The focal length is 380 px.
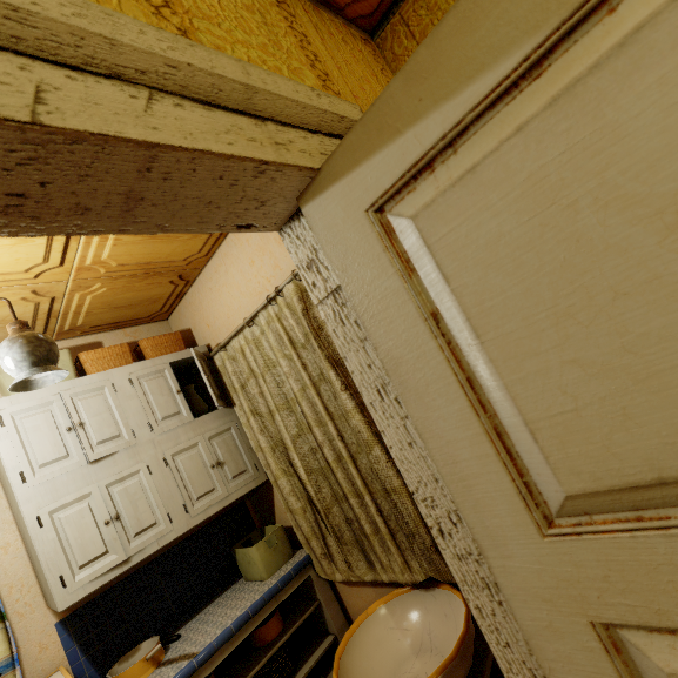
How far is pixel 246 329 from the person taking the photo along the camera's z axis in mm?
2410

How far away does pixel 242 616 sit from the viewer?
2128 millimetres

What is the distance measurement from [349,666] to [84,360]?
2315 millimetres

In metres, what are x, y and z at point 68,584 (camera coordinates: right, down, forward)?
(-1.34, 1.22, 1.87)

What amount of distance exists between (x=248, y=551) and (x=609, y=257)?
2.70m

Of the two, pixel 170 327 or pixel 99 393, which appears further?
pixel 170 327

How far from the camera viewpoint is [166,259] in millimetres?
2396

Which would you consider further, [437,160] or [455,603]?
[455,603]

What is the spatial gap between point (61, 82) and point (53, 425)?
7.16ft

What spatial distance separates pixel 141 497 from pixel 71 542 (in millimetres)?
368

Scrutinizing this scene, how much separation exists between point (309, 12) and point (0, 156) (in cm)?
119

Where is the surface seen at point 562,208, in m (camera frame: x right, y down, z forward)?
(0.32, -0.19, 0.54)

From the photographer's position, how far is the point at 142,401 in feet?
8.01

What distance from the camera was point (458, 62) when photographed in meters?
0.58

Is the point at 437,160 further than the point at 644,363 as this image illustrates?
Yes

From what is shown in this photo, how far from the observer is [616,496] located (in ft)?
1.91

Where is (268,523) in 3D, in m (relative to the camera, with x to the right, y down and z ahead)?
(-0.56, 1.47, 2.99)

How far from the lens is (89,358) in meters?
2.46

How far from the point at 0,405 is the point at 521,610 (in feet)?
8.20

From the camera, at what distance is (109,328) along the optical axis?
2.93 m

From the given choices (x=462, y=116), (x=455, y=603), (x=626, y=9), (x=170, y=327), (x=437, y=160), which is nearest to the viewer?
(x=626, y=9)

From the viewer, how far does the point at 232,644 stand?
6.78ft

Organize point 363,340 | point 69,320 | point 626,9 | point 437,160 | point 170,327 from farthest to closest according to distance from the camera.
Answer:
point 170,327
point 69,320
point 363,340
point 437,160
point 626,9
